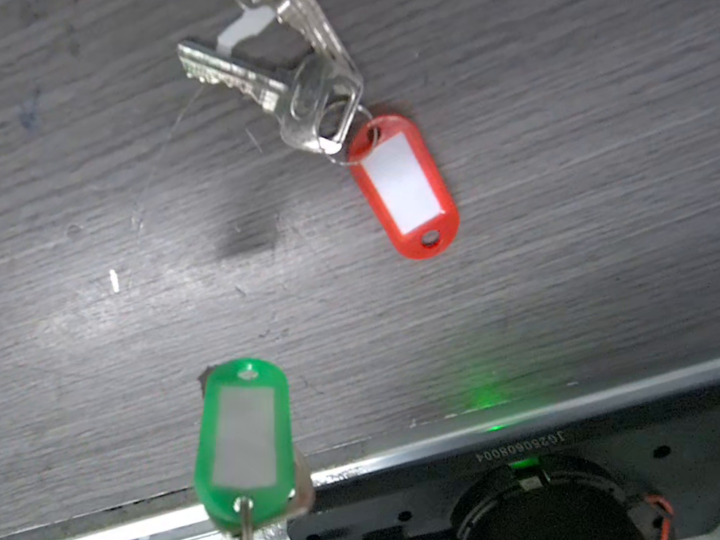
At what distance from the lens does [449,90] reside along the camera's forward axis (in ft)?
0.496

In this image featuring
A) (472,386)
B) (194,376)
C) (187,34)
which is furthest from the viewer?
(472,386)

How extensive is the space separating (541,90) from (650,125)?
36mm

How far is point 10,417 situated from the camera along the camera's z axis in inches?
6.75

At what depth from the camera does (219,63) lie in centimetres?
13.4

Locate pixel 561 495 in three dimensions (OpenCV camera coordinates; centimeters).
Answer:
(7.1, 7.7, 19.5)

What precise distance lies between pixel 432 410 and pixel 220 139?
5.02 inches

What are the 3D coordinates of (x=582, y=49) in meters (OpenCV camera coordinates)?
(0.059, -0.057, 0.154)

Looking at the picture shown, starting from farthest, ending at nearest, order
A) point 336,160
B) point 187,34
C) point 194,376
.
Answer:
point 194,376, point 336,160, point 187,34

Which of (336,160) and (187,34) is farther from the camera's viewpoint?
(336,160)

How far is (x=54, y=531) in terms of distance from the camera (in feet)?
0.664

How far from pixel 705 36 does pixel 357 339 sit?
5.02 inches

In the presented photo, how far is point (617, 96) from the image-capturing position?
16.2 cm

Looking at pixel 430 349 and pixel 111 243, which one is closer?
pixel 111 243

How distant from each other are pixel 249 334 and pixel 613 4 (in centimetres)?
14.0

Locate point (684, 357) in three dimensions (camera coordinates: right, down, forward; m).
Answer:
(0.117, 0.031, 0.210)

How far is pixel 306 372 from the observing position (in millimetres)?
185

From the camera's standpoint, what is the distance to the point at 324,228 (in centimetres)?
16.2

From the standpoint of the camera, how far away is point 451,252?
0.174 metres

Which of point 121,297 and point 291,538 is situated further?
point 291,538

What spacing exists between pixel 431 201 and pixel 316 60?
0.174ft

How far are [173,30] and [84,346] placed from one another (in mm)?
107

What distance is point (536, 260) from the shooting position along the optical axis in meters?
0.181
